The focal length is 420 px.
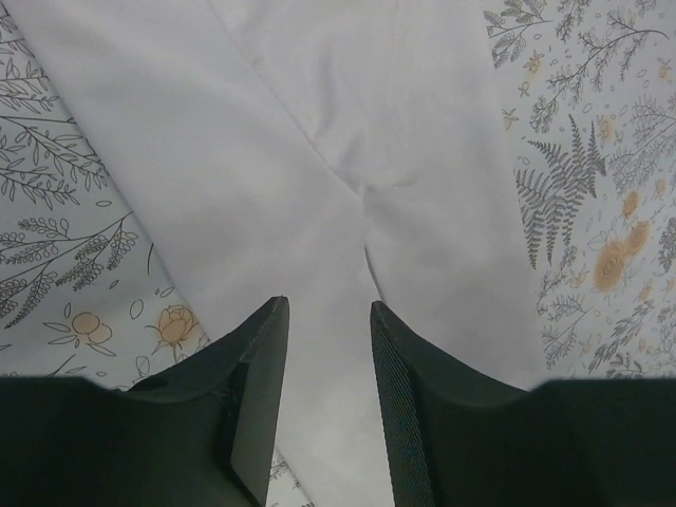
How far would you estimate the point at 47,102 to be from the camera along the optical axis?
0.158 metres

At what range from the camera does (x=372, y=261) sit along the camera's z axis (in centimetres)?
24.4

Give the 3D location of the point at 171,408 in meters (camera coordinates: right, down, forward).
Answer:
(-0.017, 0.016, 0.045)

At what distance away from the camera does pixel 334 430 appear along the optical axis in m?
0.262

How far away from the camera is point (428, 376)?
0.079m

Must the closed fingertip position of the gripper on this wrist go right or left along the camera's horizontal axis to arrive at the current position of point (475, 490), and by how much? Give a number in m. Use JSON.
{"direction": "right", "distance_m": 0.019}

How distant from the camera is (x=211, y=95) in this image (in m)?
0.179

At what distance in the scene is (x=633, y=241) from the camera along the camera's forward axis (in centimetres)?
36.9

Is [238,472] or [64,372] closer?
[238,472]

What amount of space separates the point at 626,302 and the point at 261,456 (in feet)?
1.361

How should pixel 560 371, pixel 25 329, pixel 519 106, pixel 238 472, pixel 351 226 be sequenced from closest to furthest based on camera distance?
1. pixel 238 472
2. pixel 25 329
3. pixel 351 226
4. pixel 519 106
5. pixel 560 371

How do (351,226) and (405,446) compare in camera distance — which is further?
(351,226)

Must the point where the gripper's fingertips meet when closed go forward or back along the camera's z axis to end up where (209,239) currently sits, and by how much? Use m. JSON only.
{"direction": "forward", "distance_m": 0.048}

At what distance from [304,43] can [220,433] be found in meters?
0.180

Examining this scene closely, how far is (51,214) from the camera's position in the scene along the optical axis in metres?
0.167

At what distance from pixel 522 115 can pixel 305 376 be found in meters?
0.217

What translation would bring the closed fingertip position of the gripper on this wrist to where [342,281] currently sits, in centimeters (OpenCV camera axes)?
(0.9, -0.4, 8.9)

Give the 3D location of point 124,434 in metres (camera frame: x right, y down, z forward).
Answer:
(-0.021, 0.018, 0.041)

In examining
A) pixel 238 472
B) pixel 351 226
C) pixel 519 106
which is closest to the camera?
pixel 238 472

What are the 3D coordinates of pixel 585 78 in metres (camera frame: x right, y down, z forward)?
(0.181, -0.126, 0.290)

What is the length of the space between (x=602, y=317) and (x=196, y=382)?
16.08 inches

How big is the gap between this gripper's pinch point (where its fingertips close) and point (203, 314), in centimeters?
8.4

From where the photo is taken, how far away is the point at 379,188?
0.766ft

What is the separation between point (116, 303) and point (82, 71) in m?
0.097

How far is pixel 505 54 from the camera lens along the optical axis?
0.252 meters

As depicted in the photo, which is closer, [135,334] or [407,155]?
[135,334]

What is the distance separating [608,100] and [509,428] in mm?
355
